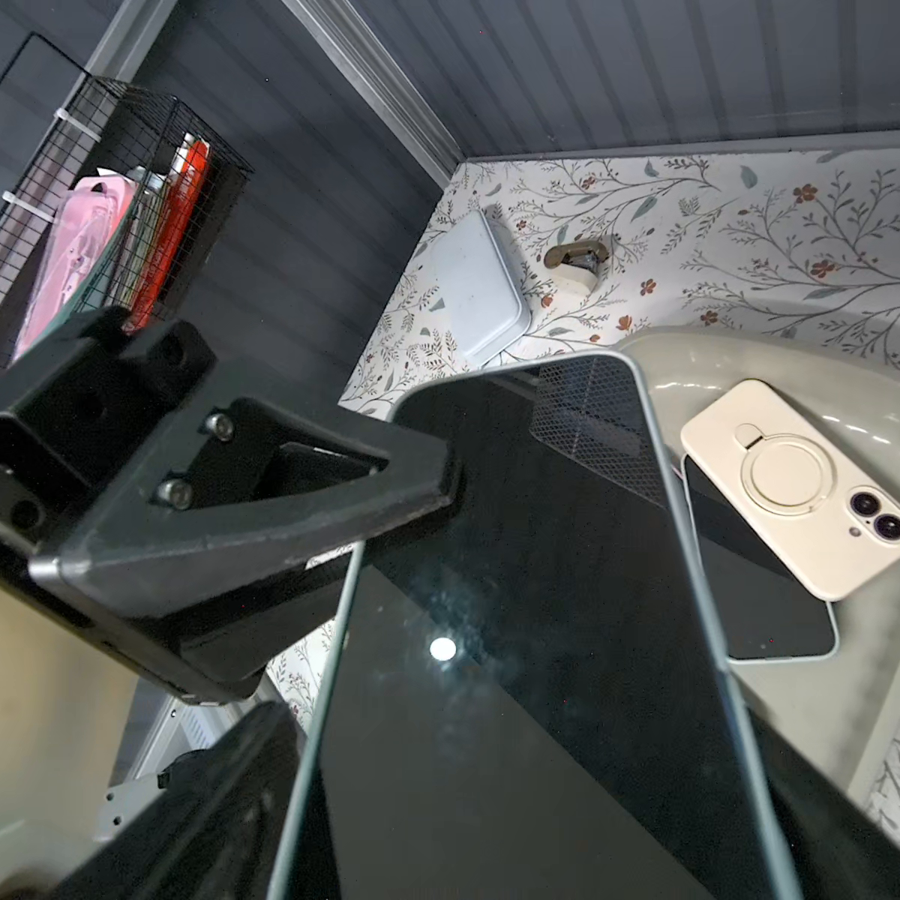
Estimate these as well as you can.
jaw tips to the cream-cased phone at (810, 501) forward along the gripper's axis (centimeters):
22.6
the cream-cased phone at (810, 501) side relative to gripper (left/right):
right
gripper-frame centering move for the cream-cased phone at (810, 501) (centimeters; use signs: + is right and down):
20.2, 9.7
